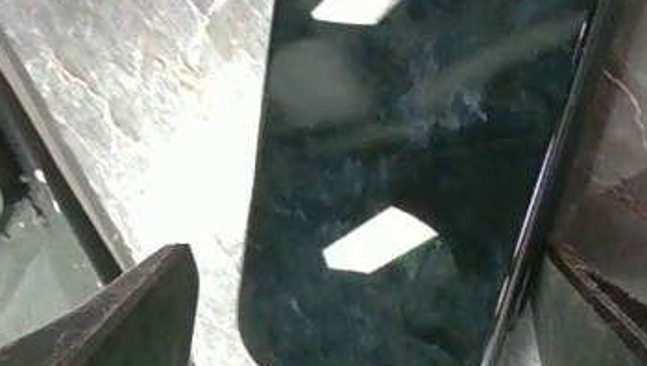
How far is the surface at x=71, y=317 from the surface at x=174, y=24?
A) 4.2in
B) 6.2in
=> A
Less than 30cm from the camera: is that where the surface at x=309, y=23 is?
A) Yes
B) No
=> A
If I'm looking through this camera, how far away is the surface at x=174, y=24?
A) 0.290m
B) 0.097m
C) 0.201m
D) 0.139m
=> C
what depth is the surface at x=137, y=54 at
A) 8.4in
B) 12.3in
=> A
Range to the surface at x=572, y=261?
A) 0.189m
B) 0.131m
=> B
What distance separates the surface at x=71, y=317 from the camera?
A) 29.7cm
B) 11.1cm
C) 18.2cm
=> B
